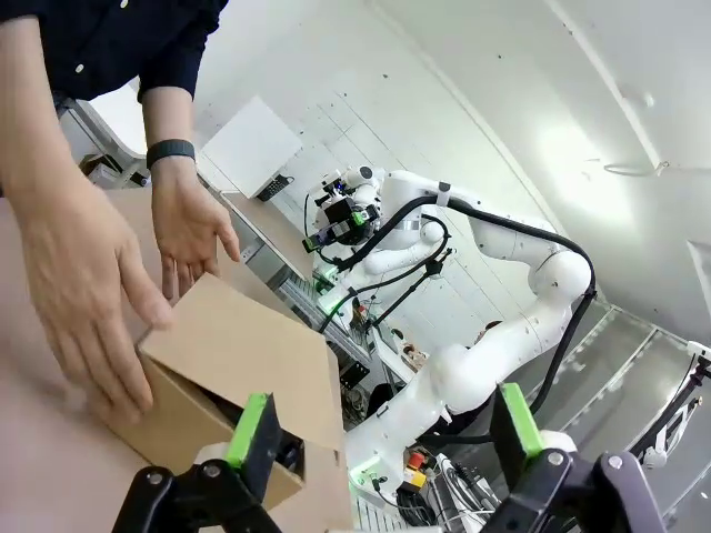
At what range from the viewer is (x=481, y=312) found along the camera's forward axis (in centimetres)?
368.5

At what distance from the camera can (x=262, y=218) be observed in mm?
2050

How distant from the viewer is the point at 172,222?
422mm

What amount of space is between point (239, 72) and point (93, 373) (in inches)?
127.32

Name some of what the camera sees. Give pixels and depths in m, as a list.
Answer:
- box (228, 378): 0.300 m

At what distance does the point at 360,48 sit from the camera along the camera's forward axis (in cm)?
293.3

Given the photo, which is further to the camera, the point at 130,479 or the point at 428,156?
the point at 428,156

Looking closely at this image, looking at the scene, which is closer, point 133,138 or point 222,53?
point 133,138

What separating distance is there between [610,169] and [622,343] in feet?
5.551

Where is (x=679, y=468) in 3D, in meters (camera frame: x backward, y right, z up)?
(-1.677, 1.973, -1.195)

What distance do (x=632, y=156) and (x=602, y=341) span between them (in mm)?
1989

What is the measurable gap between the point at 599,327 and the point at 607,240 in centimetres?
102.3

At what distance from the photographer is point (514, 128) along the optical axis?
2.800 m

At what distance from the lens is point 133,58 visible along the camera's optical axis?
45.2 cm

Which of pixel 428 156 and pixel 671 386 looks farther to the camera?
pixel 428 156

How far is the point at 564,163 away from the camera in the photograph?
2.560 m

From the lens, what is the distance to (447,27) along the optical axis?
2.408 meters

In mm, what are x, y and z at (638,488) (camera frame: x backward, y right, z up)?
(-71, 69, -53)
